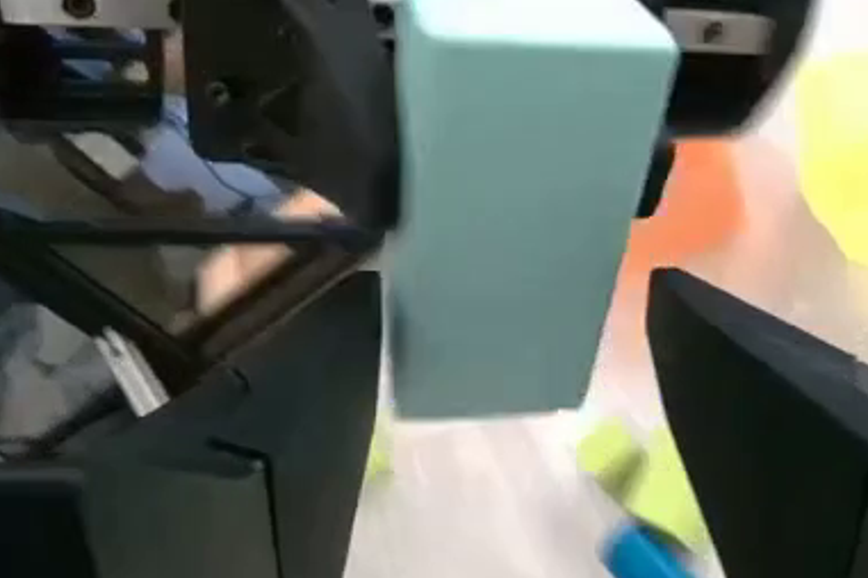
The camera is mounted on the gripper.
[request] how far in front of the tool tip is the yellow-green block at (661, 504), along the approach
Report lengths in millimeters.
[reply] Still 200 millimeters.
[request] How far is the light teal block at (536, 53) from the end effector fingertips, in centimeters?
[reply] Close to 4.1 centimeters.
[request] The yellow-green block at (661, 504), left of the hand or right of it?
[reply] It's right for the yellow-green block at (661, 504).
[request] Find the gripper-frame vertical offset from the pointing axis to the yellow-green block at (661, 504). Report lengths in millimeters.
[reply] You'd move 229 millimeters down.
